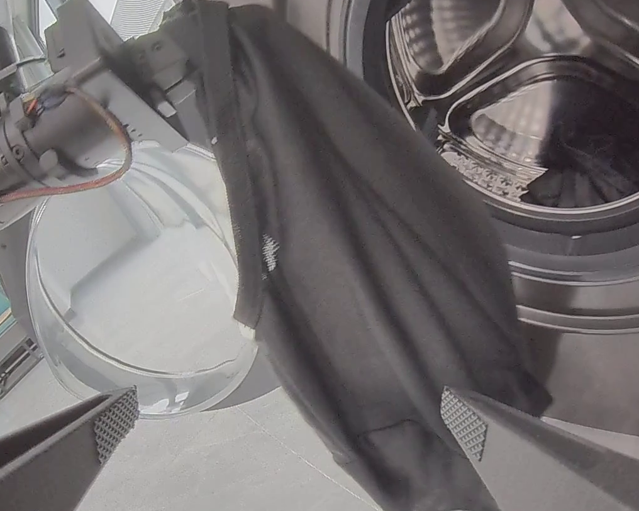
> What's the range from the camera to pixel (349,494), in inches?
16.9 inches, roughly.
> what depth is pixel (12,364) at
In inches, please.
About 71.1 inches from the camera.
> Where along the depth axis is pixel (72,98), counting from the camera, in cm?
I'd estimate 11.4 centimetres.
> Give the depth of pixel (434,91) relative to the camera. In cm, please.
Pixel (434,91) sits about 50.8 centimetres away.
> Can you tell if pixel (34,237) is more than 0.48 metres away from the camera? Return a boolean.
False
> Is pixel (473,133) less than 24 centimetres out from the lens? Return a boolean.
False
